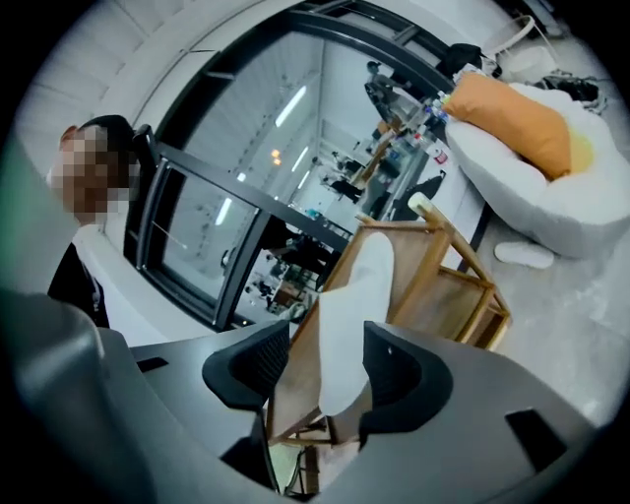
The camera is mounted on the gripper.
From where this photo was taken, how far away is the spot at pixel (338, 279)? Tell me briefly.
The distance between the lens and the spot at pixel (338, 279) is 39.6 centimetres.
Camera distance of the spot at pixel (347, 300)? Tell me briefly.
The camera sees the spot at pixel (347, 300) at a depth of 17.4 centimetres.
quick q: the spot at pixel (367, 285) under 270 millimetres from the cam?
Yes
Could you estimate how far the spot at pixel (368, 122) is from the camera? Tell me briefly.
Seen from the camera, the spot at pixel (368, 122) lies at a depth of 371.5 centimetres.
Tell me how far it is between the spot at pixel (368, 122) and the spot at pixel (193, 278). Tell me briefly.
Going straight from the spot at pixel (368, 122) to the spot at pixel (193, 278) covers 566.8 centimetres.
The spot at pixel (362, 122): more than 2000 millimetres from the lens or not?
Yes
